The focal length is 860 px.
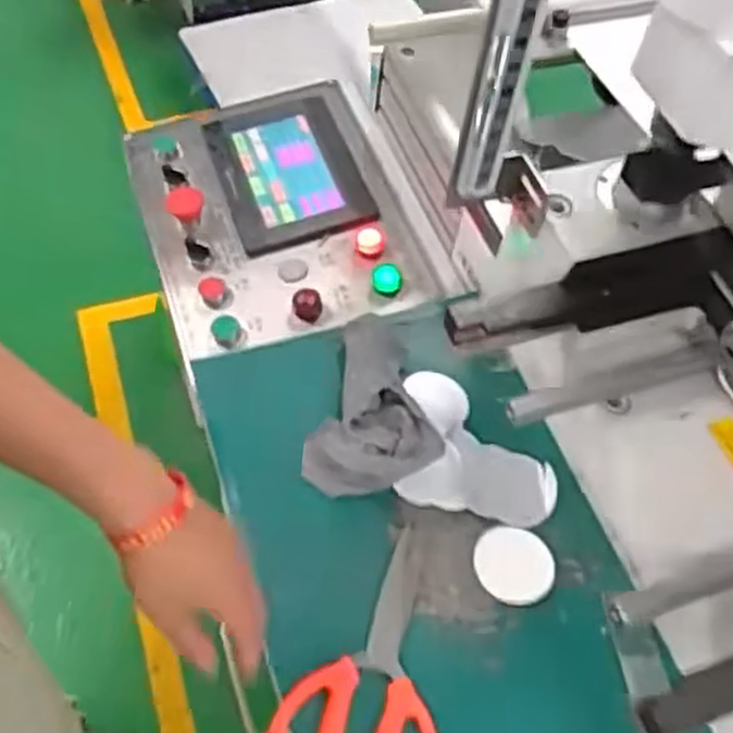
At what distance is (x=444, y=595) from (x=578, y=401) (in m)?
0.18

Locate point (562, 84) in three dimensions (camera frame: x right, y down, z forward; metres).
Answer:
(0.255, -0.368, 1.116)

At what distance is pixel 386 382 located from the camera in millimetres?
728

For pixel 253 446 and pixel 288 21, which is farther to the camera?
pixel 288 21

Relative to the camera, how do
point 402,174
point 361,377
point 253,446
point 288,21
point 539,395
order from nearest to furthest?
point 539,395 → point 361,377 → point 253,446 → point 402,174 → point 288,21

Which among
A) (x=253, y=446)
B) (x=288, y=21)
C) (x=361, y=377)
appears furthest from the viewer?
(x=288, y=21)

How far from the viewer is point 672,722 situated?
493 mm

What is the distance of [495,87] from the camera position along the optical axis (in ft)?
1.89

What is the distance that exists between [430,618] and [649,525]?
0.628ft

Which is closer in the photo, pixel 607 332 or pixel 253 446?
pixel 607 332

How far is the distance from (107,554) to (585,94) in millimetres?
965

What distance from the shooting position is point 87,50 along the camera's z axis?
259.9 cm

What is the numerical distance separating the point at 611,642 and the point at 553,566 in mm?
68

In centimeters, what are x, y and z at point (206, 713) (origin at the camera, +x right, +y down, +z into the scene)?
(-24.6, 53.2, 131.7)

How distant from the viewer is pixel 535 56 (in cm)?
79.5

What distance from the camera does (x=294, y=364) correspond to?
779 mm

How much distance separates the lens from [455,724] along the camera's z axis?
600 millimetres

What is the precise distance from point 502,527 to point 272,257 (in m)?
0.36

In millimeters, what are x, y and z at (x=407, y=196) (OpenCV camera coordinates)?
(44, -183, 920)

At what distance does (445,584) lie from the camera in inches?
26.26

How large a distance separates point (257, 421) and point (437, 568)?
0.732ft

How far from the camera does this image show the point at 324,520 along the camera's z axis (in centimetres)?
80.4
